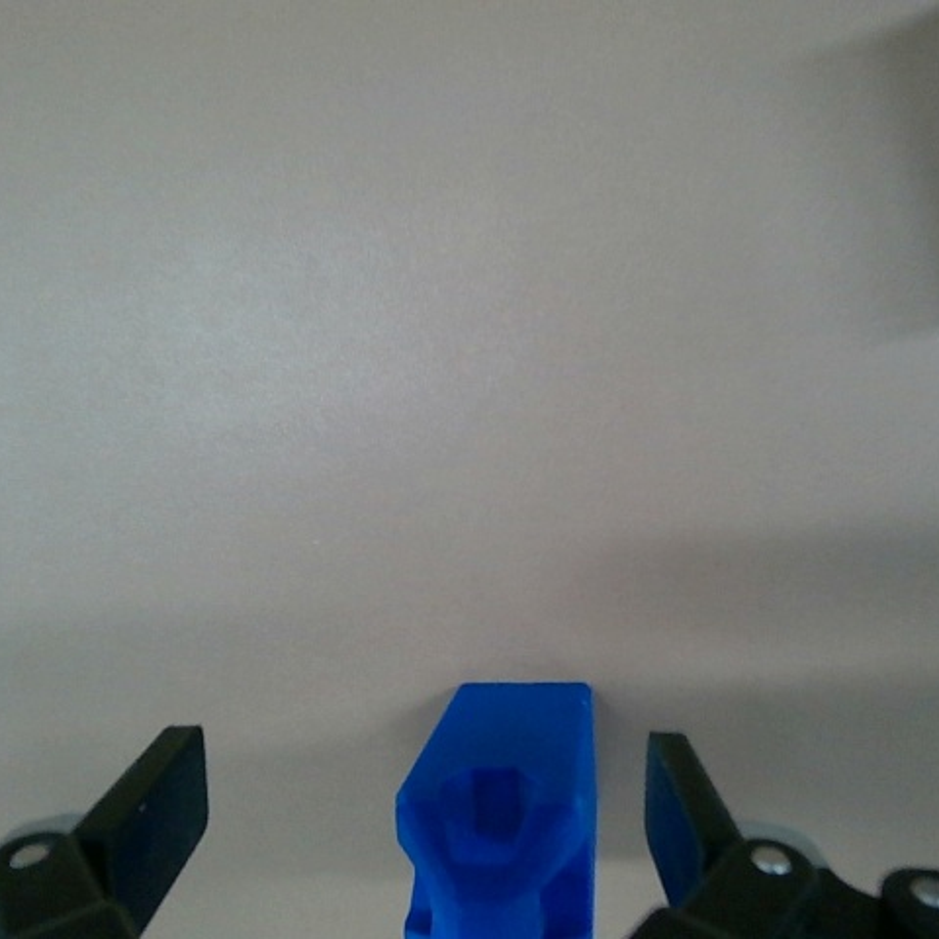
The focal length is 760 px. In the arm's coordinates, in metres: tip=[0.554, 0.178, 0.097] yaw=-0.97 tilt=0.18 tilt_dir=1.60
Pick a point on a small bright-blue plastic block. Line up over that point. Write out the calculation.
Small bright-blue plastic block: pixel (497, 803)
Going straight down, the gripper lands at: (503, 619)
Error right in the picture ≈ 0.007 m
Error up in the picture ≈ -0.029 m
Picture right, in the arm's axes = (cos(yaw), sin(yaw)) = (cos(-0.97), sin(-0.97)) = (0.565, -0.825)
Picture up, in the arm's axes = (-sin(yaw), cos(yaw)) = (0.825, 0.565)
Move = error right × picture right + error up × picture up = 0.007 × (0.565, -0.825) + (-0.029) × (0.825, 0.565) = (-0.020, -0.022) m
Target = tip + move = (0.554, 0.178) + (-0.020, -0.022) = (0.534, 0.156) m
Length of the move = √((-0.020)² + (-0.022)²) = 0.030 m
Lined up before the move (within 0.02 m)? 0.030 ≥ 0.02, so no
